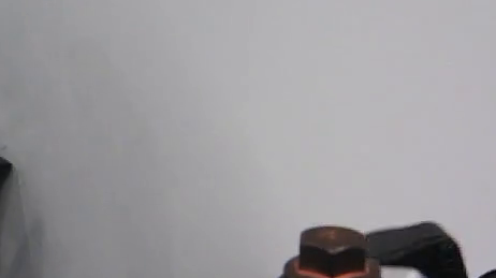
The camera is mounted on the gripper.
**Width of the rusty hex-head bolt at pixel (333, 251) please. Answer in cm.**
1.4 cm.

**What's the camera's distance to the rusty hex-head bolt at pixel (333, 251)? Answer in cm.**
11.1 cm.

